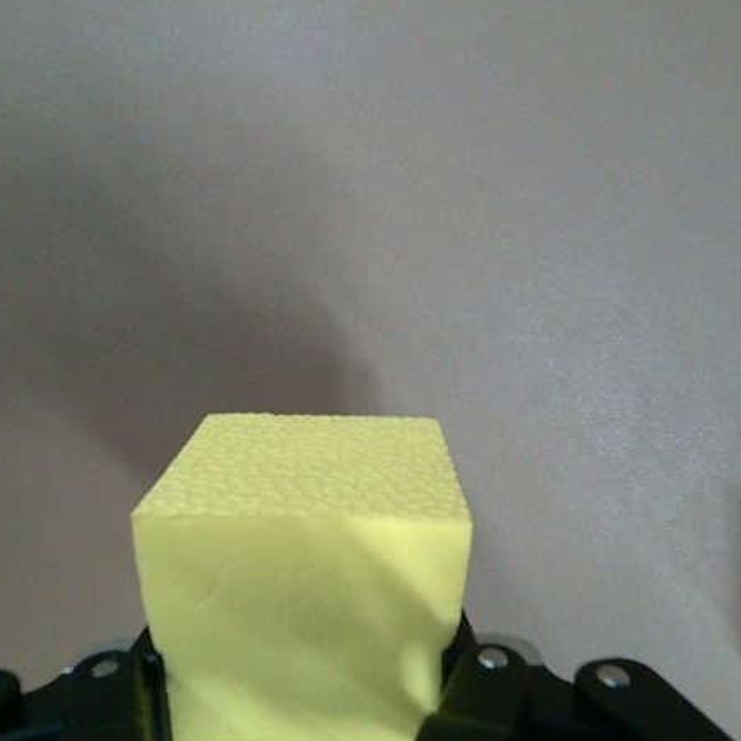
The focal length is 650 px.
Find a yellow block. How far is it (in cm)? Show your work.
Pixel: (305, 541)
Endpoints: (143, 587), (464, 587)
Size in the image = 464 − 143 = 321 px
Actual size ≈ 5.7 cm
Depth = focal length × actual size / size in the image = 650 × 5.7 / 321 = 11.5 cm
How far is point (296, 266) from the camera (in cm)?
21.9
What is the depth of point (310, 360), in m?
0.223
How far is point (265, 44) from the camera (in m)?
0.209
